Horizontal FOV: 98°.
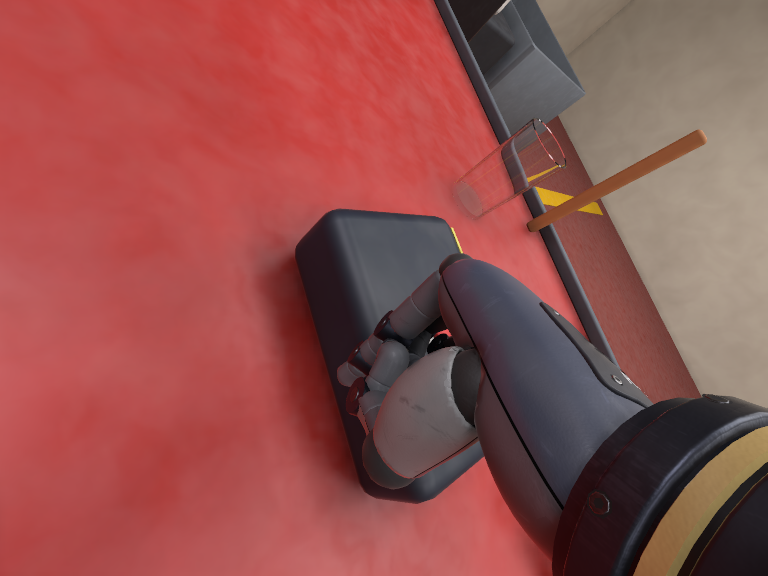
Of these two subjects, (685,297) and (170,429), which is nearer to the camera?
(170,429)

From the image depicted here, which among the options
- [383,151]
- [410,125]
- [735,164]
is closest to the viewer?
[383,151]

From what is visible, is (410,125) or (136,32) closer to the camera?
(136,32)

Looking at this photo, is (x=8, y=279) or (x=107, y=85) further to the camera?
(x=107, y=85)

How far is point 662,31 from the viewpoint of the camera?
443.9cm

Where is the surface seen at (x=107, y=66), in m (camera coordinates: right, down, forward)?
(-0.196, -0.157, 0.237)

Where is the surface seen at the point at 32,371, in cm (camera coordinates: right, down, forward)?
(-16.8, 4.0, 16.0)

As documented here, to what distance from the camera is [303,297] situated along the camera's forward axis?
26.7 centimetres

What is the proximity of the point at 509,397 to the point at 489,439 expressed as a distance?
11mm

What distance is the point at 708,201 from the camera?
4277 mm

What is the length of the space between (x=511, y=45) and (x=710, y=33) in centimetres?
394.9

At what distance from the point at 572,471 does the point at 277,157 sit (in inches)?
12.34

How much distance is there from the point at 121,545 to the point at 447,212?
1.397 feet

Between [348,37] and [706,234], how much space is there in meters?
5.713

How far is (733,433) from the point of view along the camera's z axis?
0.054 m

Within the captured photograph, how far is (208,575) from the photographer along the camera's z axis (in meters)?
0.172

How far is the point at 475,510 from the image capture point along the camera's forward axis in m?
0.296

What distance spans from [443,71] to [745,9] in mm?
5953

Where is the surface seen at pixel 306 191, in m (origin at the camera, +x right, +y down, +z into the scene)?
(-0.072, -0.089, 0.310)

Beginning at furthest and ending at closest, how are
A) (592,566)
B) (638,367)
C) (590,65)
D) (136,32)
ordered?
(590,65) > (638,367) > (136,32) > (592,566)

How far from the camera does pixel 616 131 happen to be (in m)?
4.902

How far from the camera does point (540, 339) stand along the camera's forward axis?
0.088 m

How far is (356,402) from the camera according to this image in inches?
5.81
